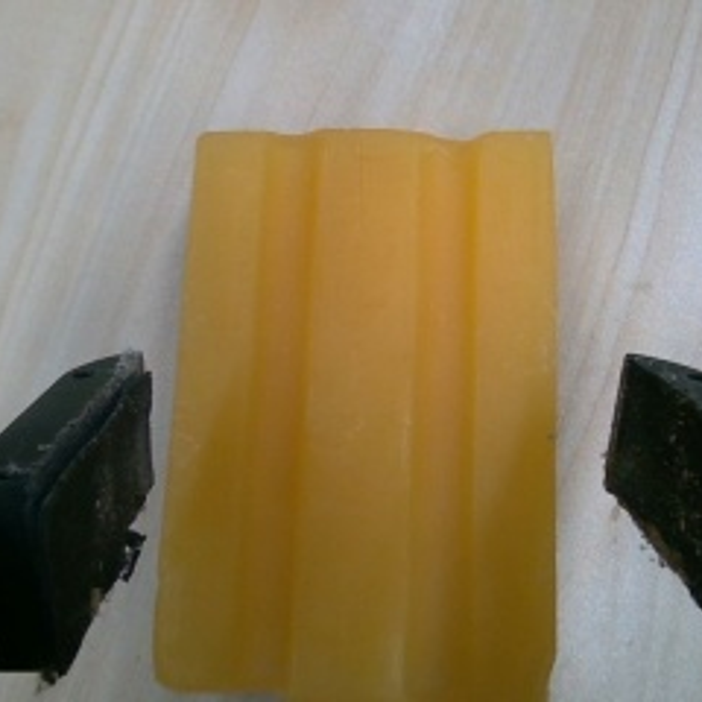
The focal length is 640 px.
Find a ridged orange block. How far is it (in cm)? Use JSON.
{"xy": [364, 408], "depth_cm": 11.4}
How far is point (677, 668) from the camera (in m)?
0.13
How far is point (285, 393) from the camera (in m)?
0.12
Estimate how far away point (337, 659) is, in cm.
10.8
